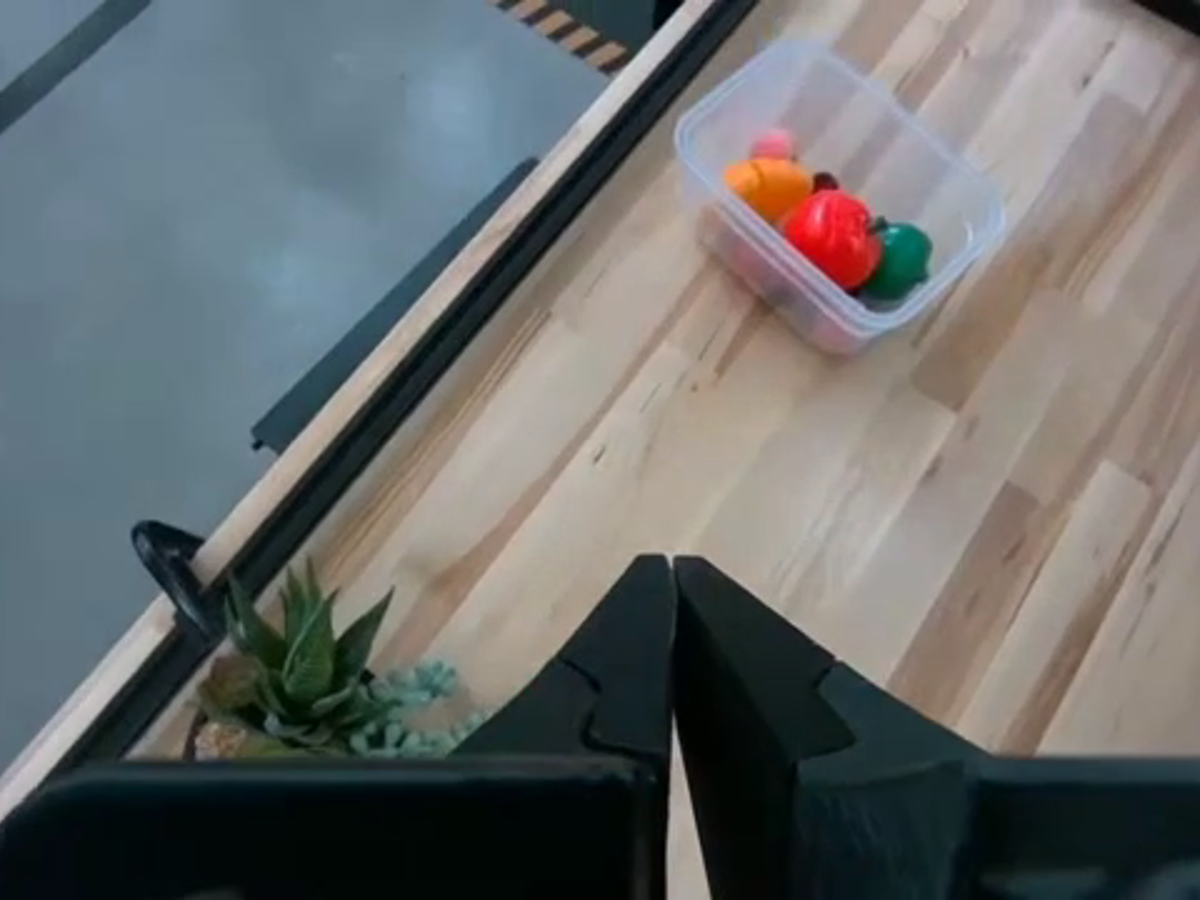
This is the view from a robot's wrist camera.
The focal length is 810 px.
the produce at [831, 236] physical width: 0.057 m
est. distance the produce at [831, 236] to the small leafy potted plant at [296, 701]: 0.381 m
